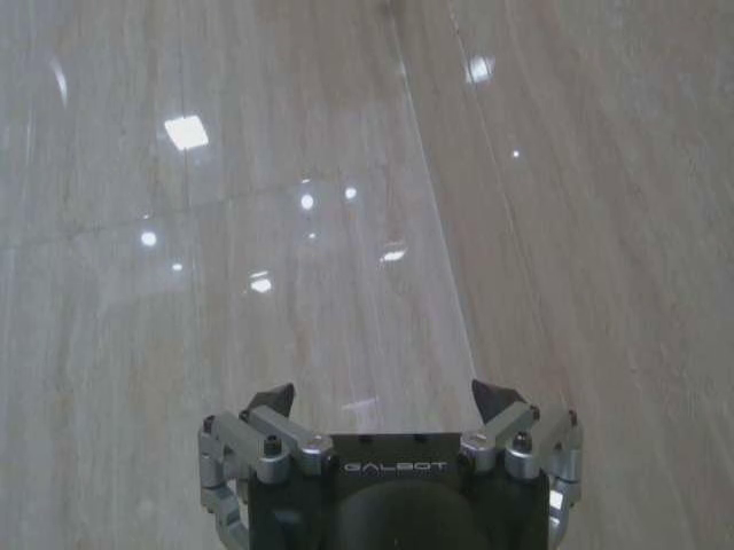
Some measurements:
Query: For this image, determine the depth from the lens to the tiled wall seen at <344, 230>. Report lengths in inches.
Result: about 26.0 inches
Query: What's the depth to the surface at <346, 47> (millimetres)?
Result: about 772 millimetres
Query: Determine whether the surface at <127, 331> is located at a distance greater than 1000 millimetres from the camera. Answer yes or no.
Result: no
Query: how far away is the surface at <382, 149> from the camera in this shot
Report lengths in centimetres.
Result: about 72.2 centimetres
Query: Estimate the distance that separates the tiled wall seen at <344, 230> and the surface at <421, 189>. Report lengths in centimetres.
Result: about 15.6 centimetres
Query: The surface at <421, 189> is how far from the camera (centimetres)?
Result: about 69.3 centimetres
